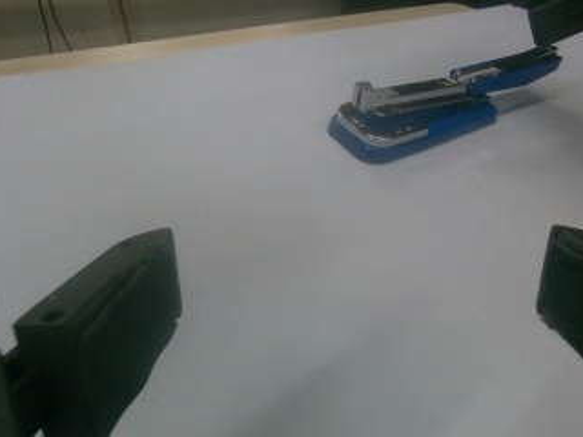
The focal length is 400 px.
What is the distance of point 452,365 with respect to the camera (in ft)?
0.508

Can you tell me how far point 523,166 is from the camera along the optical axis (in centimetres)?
25.8

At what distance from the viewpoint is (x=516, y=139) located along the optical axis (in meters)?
0.283

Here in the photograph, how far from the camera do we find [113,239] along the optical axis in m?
0.201

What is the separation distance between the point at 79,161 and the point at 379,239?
18.4cm

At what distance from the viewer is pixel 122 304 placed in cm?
7.1

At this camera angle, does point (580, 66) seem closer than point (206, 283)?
No

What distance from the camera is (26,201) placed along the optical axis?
219 mm

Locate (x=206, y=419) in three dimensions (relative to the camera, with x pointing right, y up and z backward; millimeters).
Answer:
(-29, -71, -140)

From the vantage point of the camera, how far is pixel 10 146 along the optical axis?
0.255 meters

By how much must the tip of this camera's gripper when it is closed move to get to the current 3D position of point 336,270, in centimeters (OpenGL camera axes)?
(0.4, -1.7, -7.7)

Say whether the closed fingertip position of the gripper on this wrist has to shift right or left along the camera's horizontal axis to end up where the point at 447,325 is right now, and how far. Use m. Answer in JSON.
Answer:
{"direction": "right", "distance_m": 0.051}

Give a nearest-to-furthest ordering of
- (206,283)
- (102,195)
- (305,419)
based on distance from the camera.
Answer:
(305,419) → (206,283) → (102,195)

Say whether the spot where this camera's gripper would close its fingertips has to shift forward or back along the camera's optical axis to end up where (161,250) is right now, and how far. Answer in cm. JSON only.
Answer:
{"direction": "back", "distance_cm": 2.9}

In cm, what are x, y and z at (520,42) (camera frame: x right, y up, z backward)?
(26.5, 20.4, -43.8)

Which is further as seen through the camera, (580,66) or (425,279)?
(580,66)

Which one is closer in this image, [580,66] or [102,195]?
[102,195]

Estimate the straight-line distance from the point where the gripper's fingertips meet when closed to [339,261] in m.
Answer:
0.083

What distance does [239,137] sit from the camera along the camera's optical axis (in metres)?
0.272

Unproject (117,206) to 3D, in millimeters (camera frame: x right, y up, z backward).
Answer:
(-93, 6, -218)

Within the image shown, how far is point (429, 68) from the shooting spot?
1.222 ft

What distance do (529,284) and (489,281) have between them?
20 millimetres

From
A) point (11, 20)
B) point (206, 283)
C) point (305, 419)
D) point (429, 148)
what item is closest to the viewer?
point (305, 419)

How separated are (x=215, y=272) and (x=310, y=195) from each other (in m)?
0.073

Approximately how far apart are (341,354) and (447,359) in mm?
43

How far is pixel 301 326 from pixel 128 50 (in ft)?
1.280

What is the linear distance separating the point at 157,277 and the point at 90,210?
0.157 metres
